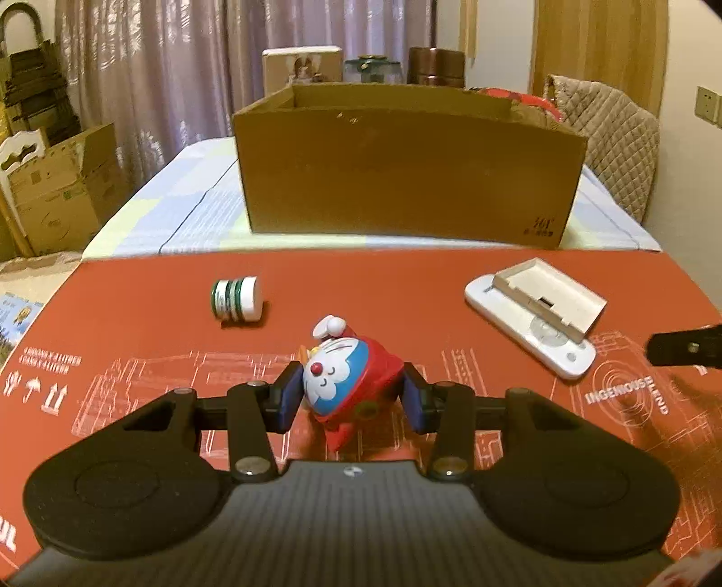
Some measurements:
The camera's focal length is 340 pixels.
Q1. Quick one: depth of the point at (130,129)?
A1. 1272mm

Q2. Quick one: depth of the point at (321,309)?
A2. 256mm

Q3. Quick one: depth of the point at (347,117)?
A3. 255mm

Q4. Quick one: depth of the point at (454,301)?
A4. 261mm

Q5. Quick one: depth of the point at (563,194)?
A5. 281mm

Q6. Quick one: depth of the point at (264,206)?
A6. 318mm

